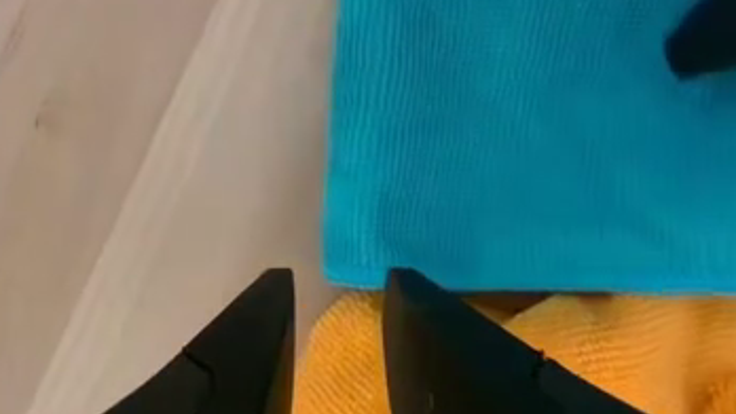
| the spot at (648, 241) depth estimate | 169mm |
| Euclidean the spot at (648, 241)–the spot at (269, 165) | 94mm |
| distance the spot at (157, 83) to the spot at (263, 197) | 42mm |
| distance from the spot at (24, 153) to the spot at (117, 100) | 30mm |
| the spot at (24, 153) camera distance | 177mm |
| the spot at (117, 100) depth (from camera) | 178mm |
